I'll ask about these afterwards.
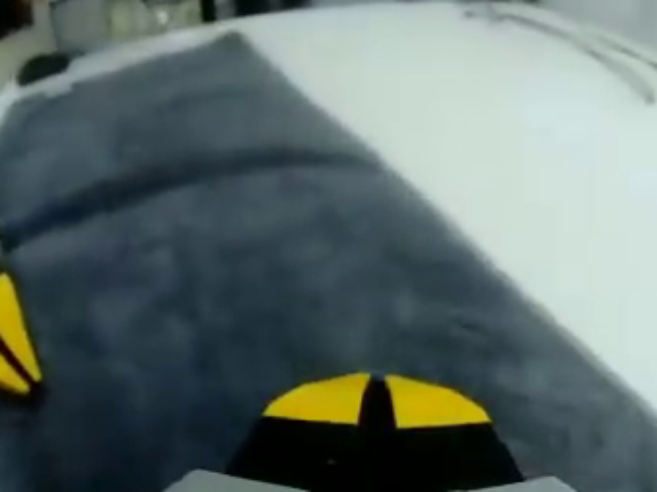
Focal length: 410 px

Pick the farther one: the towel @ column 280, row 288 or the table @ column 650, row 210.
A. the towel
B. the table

B

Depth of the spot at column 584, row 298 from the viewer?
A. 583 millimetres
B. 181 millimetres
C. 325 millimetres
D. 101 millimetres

B

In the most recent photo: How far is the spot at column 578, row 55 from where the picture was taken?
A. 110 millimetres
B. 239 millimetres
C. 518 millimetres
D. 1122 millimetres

C

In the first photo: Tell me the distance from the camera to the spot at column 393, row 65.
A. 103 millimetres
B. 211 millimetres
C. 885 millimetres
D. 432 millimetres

D

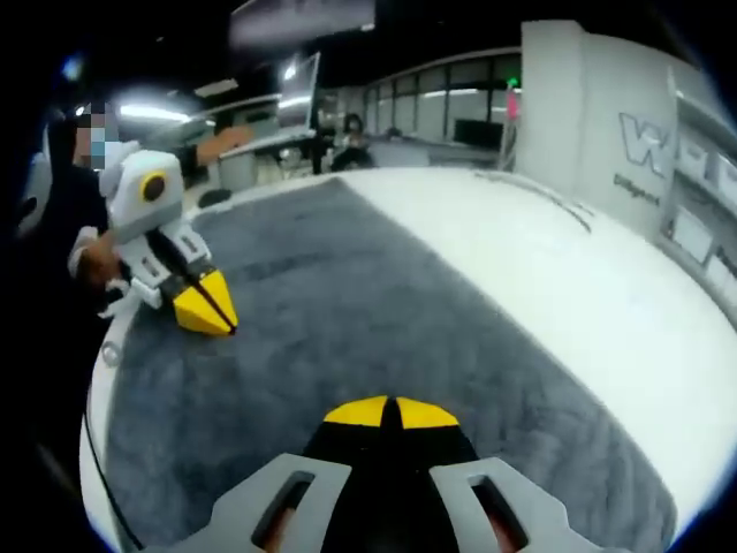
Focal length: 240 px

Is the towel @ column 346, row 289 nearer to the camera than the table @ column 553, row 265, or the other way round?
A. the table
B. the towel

B

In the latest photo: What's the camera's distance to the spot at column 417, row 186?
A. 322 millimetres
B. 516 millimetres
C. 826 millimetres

B

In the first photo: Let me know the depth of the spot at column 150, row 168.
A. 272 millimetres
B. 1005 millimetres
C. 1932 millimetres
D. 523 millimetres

A

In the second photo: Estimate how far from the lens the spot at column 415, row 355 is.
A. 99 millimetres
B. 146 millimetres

B

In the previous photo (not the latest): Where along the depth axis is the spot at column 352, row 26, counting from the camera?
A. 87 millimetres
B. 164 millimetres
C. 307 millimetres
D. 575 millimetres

D

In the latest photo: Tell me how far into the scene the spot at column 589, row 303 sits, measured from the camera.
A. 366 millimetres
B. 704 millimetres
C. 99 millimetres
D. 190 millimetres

D

